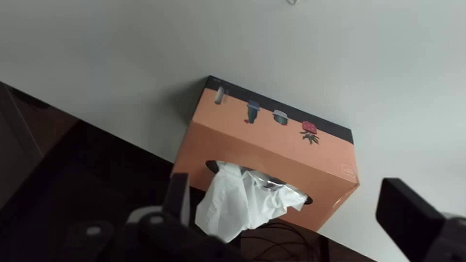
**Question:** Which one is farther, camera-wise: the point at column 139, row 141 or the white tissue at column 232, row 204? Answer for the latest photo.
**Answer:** the point at column 139, row 141

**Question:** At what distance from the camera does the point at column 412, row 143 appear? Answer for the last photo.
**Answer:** about 56 centimetres

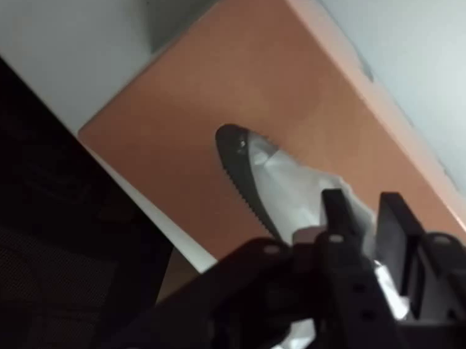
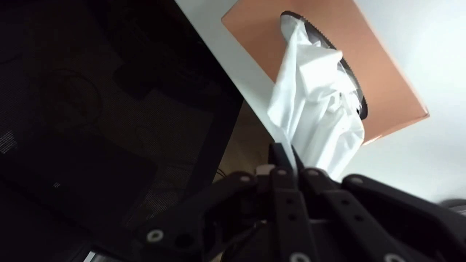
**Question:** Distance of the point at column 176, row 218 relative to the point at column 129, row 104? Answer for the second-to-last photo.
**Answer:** about 6 centimetres

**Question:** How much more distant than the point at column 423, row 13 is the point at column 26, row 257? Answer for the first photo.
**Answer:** about 19 centimetres

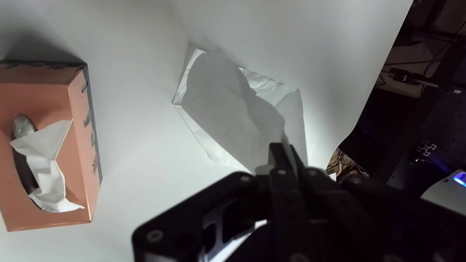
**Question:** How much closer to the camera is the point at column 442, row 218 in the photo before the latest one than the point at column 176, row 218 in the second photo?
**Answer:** 14 centimetres

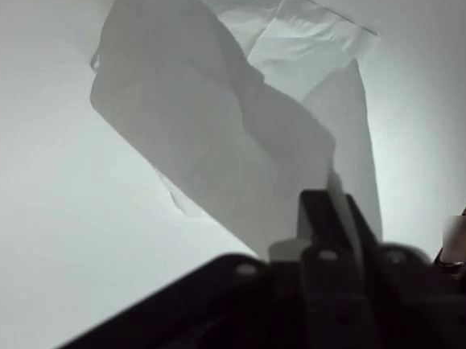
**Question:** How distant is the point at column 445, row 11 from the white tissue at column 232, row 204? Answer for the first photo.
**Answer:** about 34 centimetres

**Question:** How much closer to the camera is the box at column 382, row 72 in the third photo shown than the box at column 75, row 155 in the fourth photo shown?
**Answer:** 9 centimetres

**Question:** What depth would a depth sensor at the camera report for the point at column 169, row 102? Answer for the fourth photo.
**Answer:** about 51 centimetres

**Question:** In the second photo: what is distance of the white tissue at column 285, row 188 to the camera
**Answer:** about 20 centimetres

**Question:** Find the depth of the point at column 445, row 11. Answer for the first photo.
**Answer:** about 44 centimetres

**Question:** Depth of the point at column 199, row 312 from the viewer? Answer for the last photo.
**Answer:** about 11 centimetres

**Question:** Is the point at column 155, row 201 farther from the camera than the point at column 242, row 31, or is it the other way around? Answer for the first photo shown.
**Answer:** the point at column 155, row 201

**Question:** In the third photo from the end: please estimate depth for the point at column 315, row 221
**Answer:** about 10 centimetres

